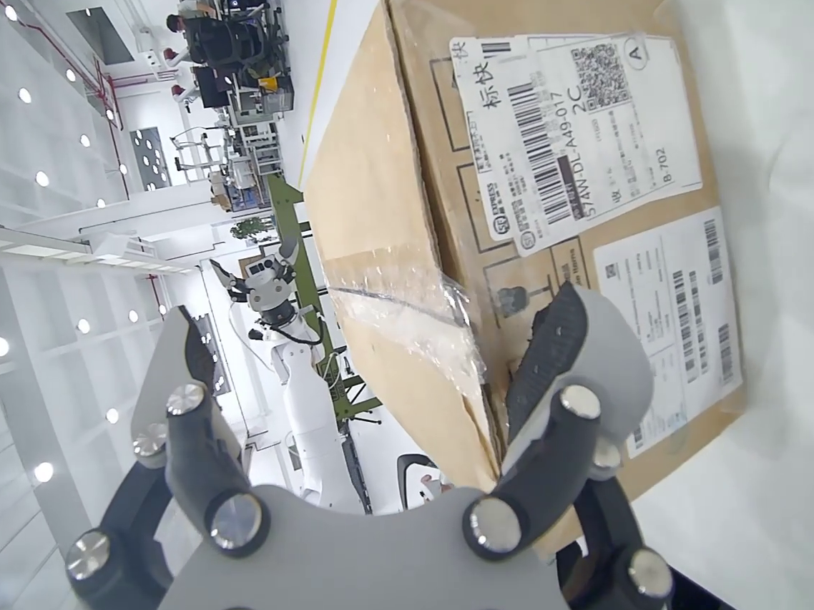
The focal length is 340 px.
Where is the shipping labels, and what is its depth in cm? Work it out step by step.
Position in the image: (577, 139)
Endpoints: (560, 35), (599, 224)
Size in the image = √((599 - 560)² + (224 - 35)²) = 193 px
True size ≈ 7.7 cm
Depth = focal length · true size / size in the image = 340 · 7.7 / 193 = 13.6 cm
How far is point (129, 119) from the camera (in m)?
5.750
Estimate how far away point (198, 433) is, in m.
0.073
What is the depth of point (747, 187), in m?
0.152
